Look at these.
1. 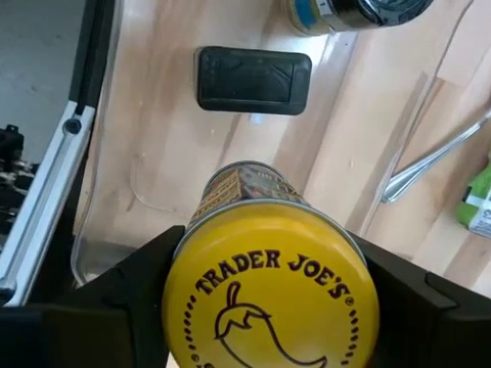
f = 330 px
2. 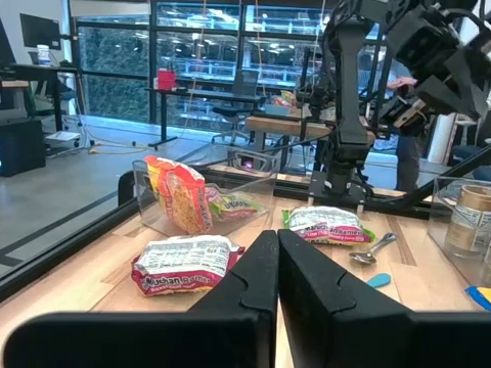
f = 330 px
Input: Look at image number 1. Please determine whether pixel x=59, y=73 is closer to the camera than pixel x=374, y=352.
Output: Nope
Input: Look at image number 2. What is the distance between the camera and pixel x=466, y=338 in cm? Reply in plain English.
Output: Its depth is about 3.5 cm.
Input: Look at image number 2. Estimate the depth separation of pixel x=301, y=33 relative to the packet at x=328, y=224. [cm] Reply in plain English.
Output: 369.6 cm, approximately.
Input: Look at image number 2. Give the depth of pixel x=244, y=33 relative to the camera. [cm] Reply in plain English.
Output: I'd say 437.3 cm.
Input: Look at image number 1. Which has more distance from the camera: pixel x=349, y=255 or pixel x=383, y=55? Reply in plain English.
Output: My answer is pixel x=383, y=55.
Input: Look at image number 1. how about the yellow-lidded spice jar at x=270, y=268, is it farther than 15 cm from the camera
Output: Nope
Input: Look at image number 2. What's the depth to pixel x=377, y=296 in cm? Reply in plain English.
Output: Its depth is about 6.3 cm.
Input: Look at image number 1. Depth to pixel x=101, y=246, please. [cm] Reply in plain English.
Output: The camera is 28.1 cm from pixel x=101, y=246.
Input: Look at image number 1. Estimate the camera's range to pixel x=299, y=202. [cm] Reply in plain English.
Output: Estimated at 7.7 cm.
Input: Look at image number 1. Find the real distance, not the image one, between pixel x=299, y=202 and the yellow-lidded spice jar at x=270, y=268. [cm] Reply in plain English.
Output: approx 1.8 cm
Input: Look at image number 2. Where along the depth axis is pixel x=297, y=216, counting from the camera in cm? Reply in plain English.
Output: 57.9 cm from the camera.
